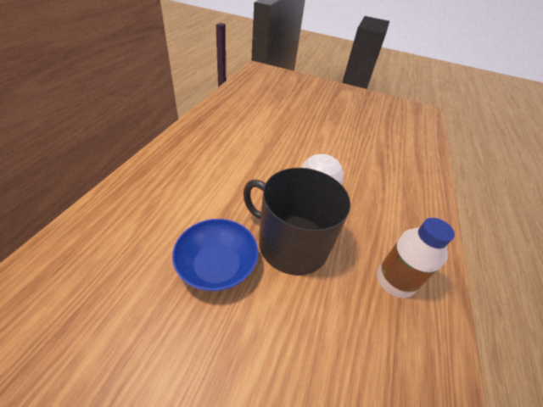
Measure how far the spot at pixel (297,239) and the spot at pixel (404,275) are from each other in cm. 12.9
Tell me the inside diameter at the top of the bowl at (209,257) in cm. 9.1
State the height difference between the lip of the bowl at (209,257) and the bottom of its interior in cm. 2.5
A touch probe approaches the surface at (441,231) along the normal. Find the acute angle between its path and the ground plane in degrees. 90
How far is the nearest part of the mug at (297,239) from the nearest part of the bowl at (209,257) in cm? 0.8
